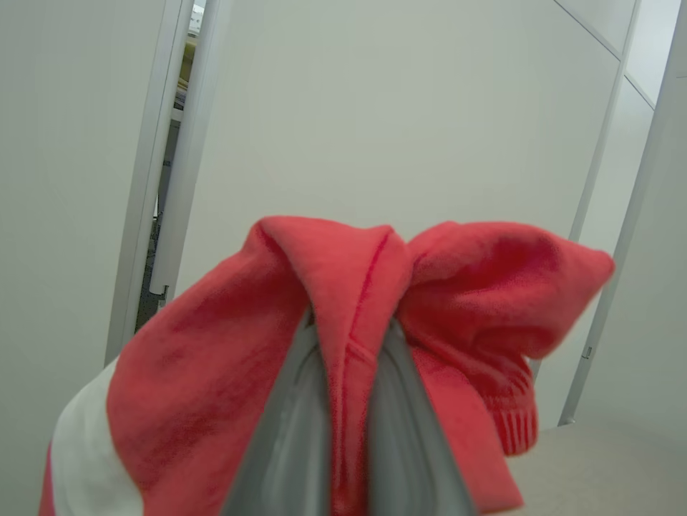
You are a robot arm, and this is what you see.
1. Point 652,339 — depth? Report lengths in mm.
Roughly 779 millimetres
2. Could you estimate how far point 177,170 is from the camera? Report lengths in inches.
Roughly 19.2 inches
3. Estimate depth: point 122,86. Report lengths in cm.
Roughly 43.2 centimetres
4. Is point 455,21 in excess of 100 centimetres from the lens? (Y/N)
N
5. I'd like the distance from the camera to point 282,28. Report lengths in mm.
Roughly 493 millimetres
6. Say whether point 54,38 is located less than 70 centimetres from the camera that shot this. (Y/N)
Y
